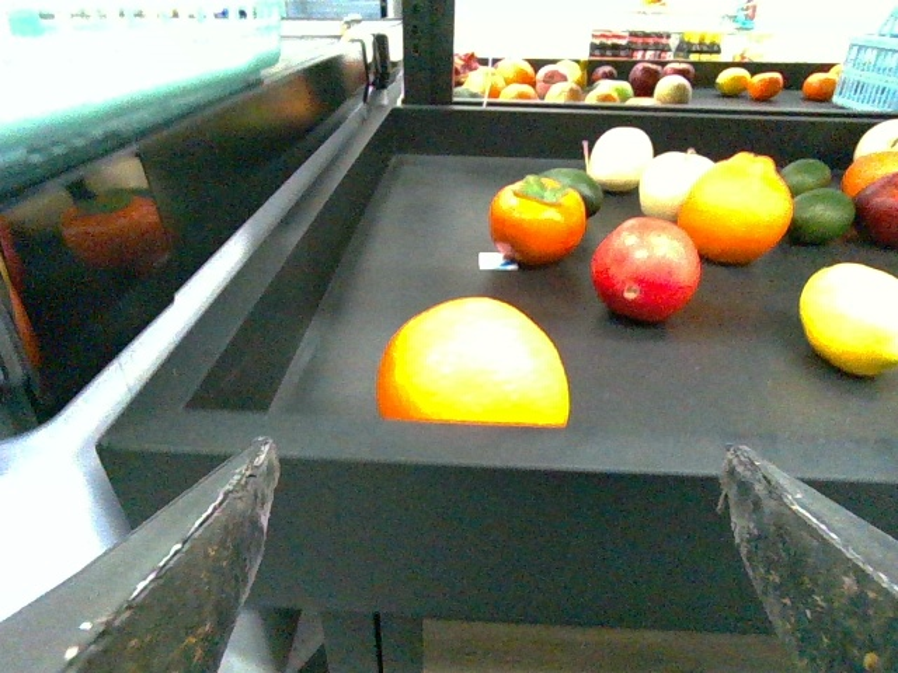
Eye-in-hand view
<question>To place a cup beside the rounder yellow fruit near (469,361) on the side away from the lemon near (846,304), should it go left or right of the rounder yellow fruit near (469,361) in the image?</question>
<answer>left</answer>
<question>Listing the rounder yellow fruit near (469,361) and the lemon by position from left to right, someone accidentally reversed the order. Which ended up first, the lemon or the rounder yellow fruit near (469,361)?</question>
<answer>the lemon</answer>
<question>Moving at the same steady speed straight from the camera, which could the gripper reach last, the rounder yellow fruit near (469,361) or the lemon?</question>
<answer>the lemon</answer>
